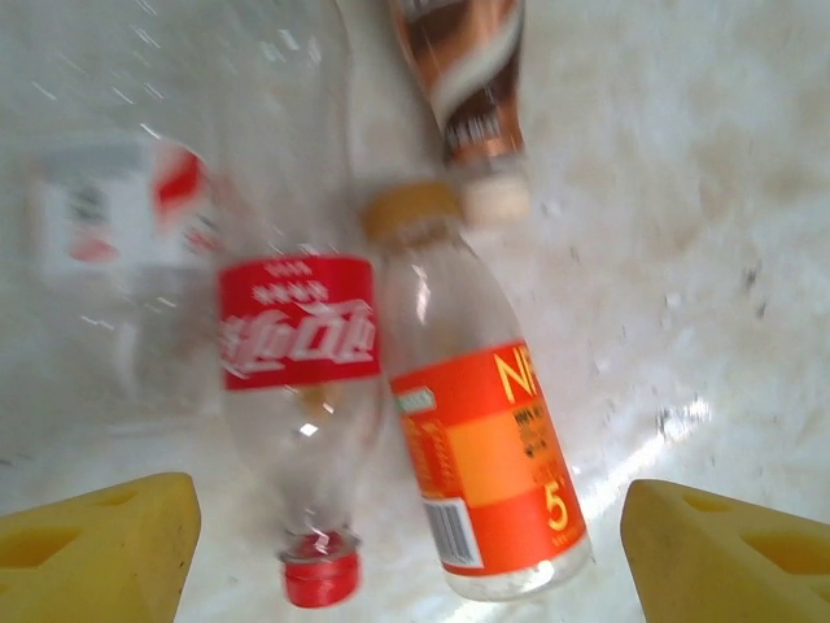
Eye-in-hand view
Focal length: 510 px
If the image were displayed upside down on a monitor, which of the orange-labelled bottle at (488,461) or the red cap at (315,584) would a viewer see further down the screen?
the orange-labelled bottle
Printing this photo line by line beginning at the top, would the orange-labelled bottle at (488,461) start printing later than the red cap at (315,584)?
no
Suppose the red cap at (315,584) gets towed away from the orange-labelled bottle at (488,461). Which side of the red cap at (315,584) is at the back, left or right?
right
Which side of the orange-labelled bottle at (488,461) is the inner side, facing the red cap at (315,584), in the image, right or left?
left
